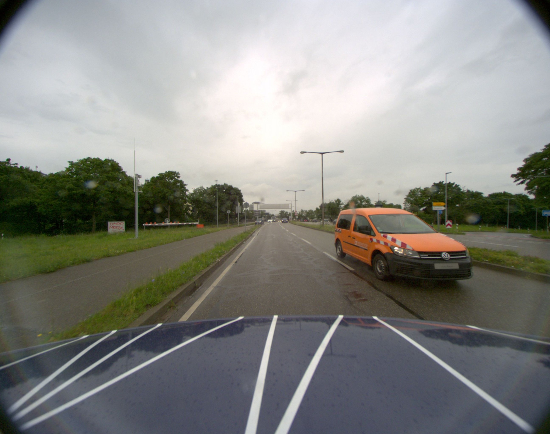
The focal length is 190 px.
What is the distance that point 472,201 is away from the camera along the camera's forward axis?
68.5m

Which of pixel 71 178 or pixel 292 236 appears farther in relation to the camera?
pixel 71 178

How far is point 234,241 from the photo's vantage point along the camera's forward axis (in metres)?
11.9

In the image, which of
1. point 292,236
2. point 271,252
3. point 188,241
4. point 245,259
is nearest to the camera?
point 245,259

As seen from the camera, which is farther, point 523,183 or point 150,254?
point 523,183

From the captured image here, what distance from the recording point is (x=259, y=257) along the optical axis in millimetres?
8184

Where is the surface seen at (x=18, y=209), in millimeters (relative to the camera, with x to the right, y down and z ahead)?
(-40038, -1457, 30086)

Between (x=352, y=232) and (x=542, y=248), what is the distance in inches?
436

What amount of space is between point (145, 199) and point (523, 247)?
144 feet

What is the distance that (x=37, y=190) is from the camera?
107 feet

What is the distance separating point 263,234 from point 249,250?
9.63m

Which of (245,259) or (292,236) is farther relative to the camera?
(292,236)

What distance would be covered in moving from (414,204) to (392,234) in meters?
66.6

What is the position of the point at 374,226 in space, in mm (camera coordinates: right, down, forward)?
(3930, 289, 7704)

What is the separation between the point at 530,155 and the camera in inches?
1018

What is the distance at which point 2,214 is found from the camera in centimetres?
2919

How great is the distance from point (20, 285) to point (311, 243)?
11.3m

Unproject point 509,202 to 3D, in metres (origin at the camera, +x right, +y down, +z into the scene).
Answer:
(93.87, -6.86, 77.69)

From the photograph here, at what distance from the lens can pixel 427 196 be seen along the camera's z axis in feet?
207

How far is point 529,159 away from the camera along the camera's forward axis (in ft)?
79.3

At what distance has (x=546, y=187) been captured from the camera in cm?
2424

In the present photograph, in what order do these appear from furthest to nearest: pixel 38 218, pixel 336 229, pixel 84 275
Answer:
pixel 38 218 > pixel 336 229 > pixel 84 275

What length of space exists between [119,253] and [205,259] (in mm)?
4599
